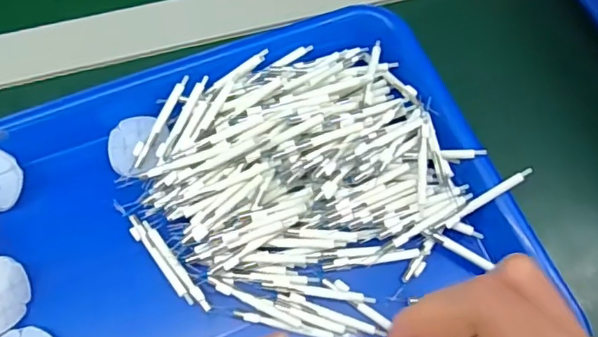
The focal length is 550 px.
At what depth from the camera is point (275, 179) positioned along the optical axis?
0.299 m

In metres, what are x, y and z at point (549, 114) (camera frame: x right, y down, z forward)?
(0.195, -0.042, 0.426)

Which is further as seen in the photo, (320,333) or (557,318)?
(320,333)

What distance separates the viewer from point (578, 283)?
314 mm

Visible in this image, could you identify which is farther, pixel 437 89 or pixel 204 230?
pixel 437 89

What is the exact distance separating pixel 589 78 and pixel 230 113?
0.856 feet

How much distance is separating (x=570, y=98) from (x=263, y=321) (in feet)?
0.934

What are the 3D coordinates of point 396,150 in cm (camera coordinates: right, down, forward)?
(5.5, -1.0, 31.1)

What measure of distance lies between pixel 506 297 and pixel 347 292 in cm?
12.5

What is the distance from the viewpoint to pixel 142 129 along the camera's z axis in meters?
0.322

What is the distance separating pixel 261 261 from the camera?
0.958 feet

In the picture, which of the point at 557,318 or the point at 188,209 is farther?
the point at 188,209

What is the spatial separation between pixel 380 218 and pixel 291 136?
6.7cm

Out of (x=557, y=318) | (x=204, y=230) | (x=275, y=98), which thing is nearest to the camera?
(x=557, y=318)

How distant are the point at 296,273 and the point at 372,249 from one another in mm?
43

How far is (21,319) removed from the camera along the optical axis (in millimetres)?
277

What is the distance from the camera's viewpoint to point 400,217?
0.302 m

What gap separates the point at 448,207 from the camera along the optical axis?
30.8cm

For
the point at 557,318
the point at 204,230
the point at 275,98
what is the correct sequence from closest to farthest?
the point at 557,318, the point at 204,230, the point at 275,98

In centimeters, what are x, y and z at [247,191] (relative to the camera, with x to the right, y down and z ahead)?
(-2.8, 1.2, 29.4)

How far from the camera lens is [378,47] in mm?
346

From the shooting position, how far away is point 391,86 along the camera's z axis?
0.345 m
